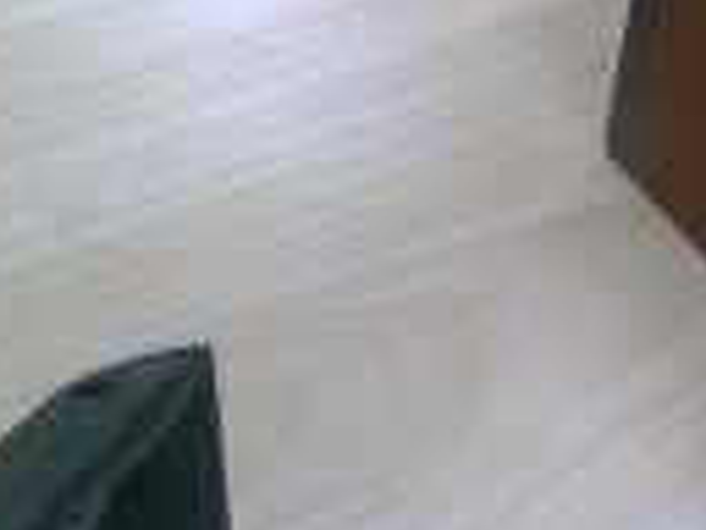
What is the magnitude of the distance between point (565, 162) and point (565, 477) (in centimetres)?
6.5

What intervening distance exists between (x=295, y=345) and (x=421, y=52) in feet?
0.238

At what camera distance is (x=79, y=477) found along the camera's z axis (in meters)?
0.075

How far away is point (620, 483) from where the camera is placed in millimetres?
170

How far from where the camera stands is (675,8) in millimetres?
185

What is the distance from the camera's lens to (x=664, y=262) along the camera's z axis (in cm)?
19.8

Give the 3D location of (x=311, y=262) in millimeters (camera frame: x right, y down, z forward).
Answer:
(-6, 0, 199)

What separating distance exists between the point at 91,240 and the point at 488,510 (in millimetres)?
79

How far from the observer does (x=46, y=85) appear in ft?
0.742

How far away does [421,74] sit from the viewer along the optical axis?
0.749ft

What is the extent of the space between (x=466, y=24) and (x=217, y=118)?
5.3 cm

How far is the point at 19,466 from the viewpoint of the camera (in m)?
0.077

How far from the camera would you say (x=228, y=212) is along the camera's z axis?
0.674 feet

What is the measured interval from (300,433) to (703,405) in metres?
0.061

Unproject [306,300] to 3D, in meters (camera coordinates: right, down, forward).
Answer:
(-0.007, 0.006, 0.193)

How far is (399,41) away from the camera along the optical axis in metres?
0.235

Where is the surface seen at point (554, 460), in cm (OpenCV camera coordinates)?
(3.0, 2.9, 17.3)

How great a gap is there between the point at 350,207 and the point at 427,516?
6.0cm
